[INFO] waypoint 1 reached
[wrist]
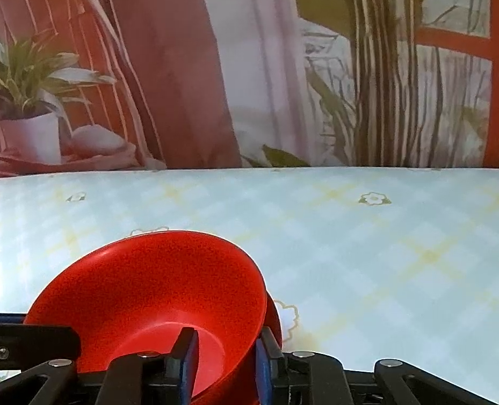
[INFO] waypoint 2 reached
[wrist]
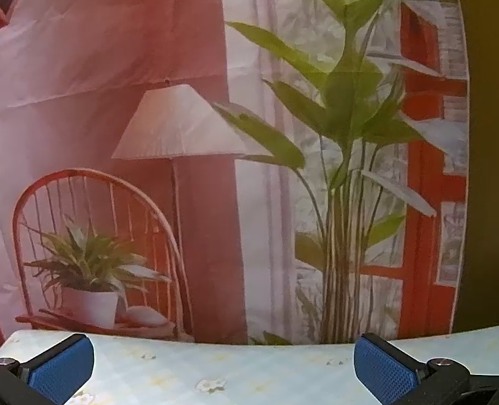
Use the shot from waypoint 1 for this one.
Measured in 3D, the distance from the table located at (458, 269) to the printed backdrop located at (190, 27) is 350mm.
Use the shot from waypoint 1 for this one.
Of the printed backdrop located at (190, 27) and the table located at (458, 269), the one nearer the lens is the table.
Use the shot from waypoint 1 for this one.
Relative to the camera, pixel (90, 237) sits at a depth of 357mm.
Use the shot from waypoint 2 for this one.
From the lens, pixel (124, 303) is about 776mm away.
